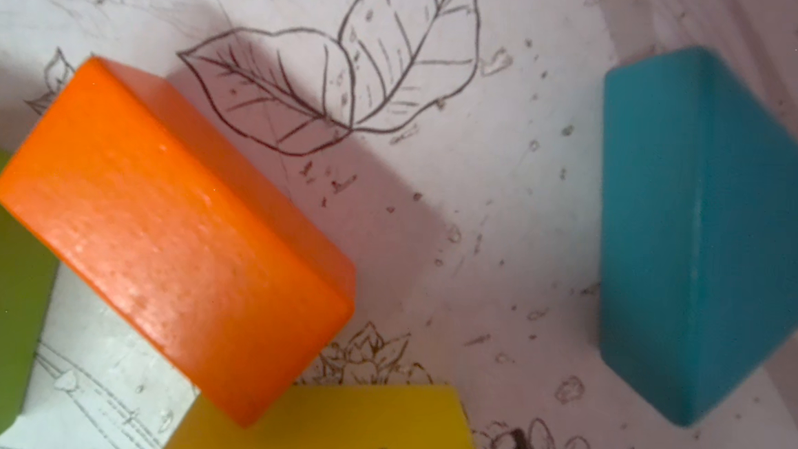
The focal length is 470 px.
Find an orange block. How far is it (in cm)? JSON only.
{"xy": [127, 184], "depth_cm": 7.8}
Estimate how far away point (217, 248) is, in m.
0.08
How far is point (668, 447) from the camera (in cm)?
10.8
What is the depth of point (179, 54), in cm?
10.4
